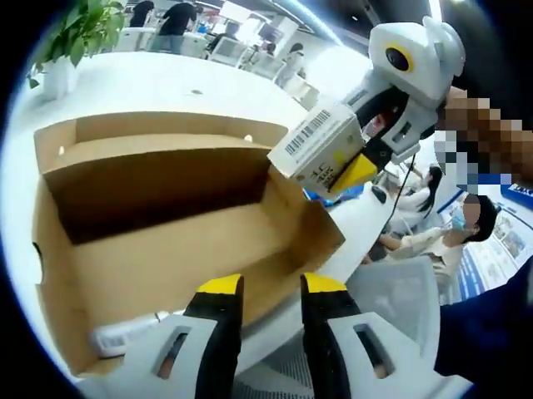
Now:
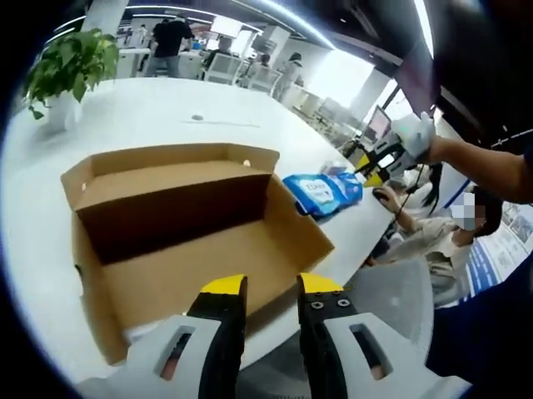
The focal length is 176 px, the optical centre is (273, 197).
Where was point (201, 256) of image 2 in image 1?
[188, 240]
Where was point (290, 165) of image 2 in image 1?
hidden
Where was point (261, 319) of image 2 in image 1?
[259, 319]
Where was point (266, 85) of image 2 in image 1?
[269, 73]
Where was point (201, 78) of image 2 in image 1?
[204, 59]
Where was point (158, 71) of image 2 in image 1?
[161, 51]
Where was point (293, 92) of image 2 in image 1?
[295, 83]
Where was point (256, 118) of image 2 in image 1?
[258, 100]
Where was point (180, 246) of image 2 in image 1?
[163, 227]
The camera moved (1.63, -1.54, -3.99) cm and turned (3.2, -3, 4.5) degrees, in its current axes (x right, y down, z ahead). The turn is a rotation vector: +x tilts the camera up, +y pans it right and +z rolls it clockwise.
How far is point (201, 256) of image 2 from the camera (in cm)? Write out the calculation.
Same point in image 1: (188, 240)
Lens distortion: too large to triangulate
Depth ~ 22.5 cm
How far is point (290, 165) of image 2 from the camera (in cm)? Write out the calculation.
Same point in image 1: hidden, so can't triangulate
Depth ~ 51.7 cm
